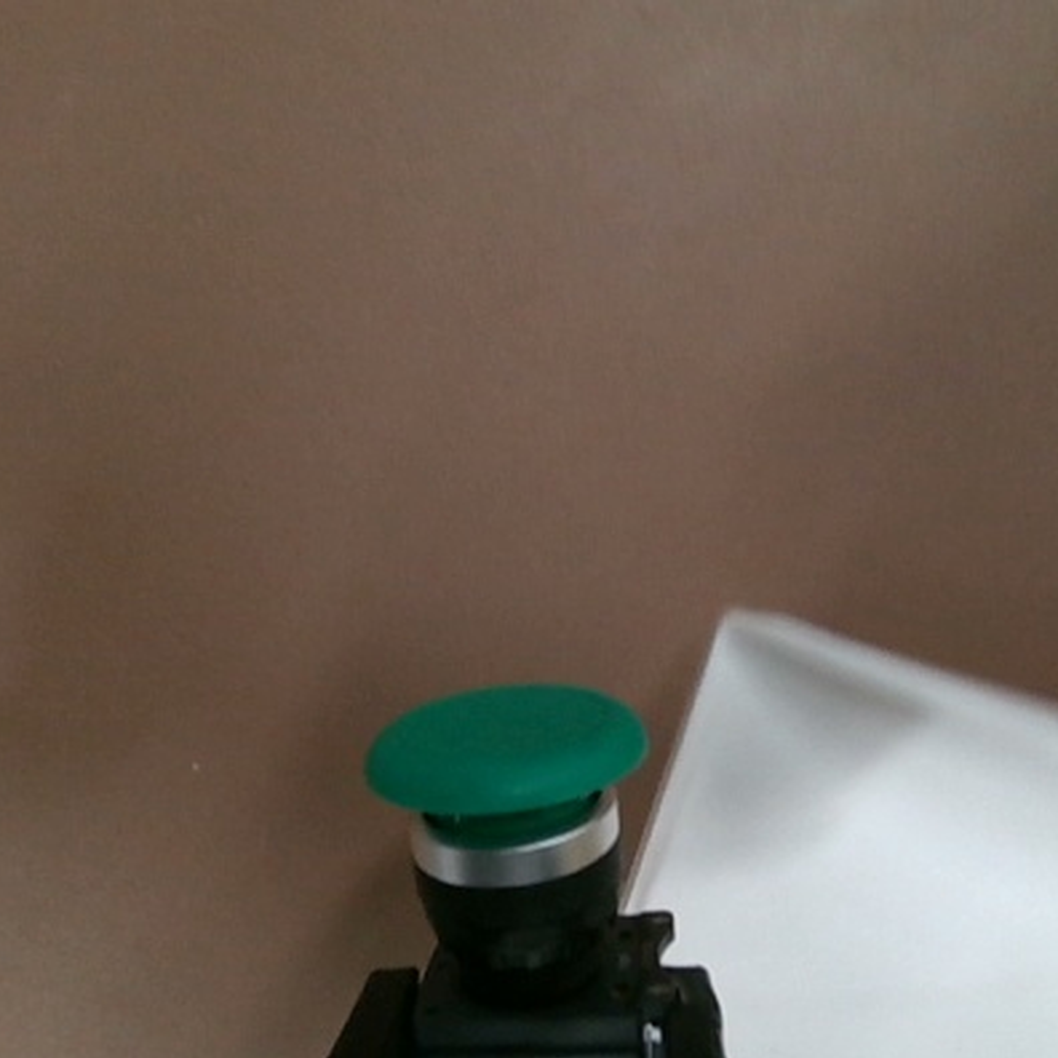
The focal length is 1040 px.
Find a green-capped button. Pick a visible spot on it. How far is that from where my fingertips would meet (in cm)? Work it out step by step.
Where the fingertips would meet: pixel (536, 1021), depth: about 16.4 cm
Green-capped button: pixel (511, 754), depth: about 13.7 cm
Forward = object depth - fingertip depth = 13.7 - 16.4 = -2.7 cm
Right of the fingertips: about -0.1 cm
Down from the fingertips: about -4.5 cm
Total distance = sqrt(forward^2 + right^2 + down^2) = sqrt((-2.7)^2 + (-0.1)^2 + (-4.5)^2) = 5.2 cm
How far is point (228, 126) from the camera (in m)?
0.271
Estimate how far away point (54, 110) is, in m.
0.271
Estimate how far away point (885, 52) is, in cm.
26.5
